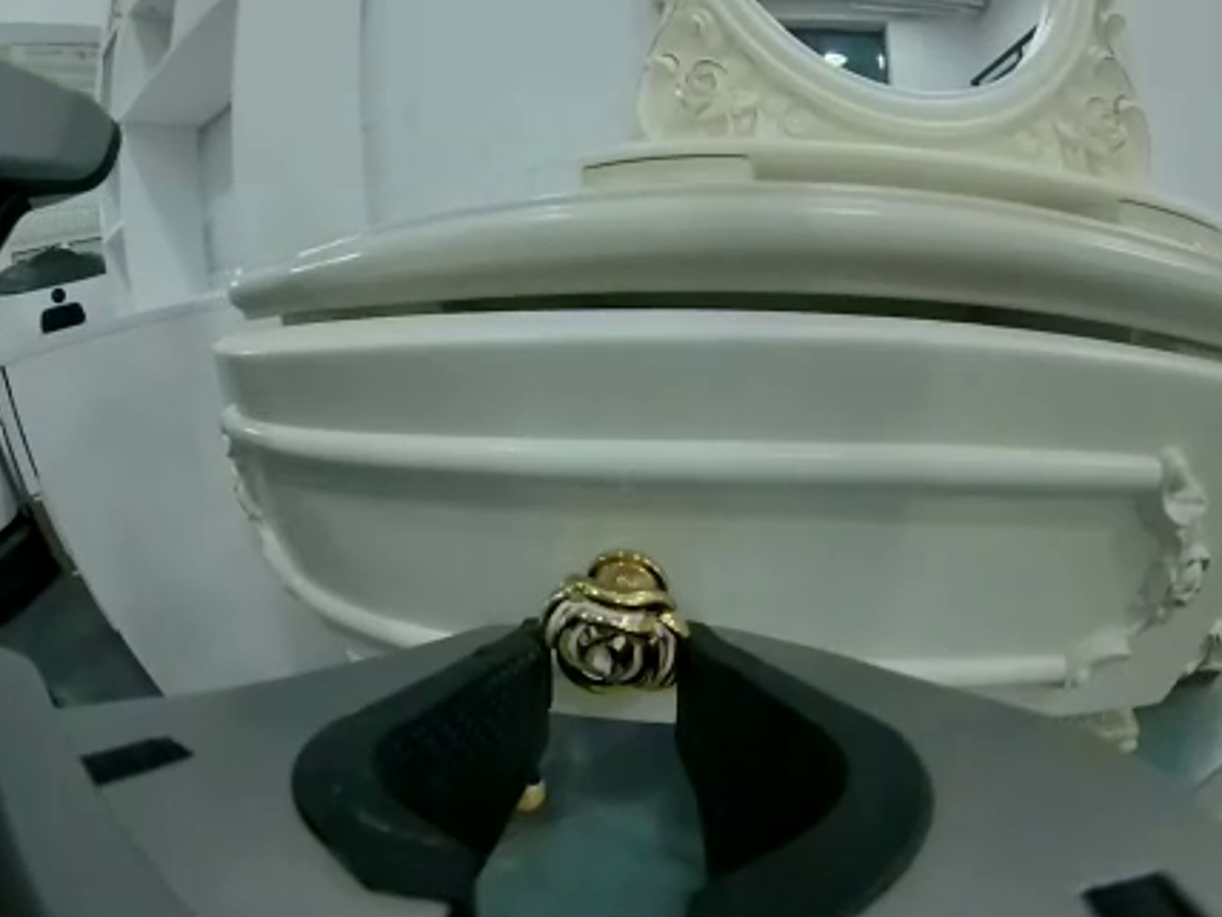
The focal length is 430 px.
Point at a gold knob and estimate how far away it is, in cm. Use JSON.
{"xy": [615, 627], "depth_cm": 7.4}
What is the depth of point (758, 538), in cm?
7.7
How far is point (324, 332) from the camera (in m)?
0.088
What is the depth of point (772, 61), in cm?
39.5
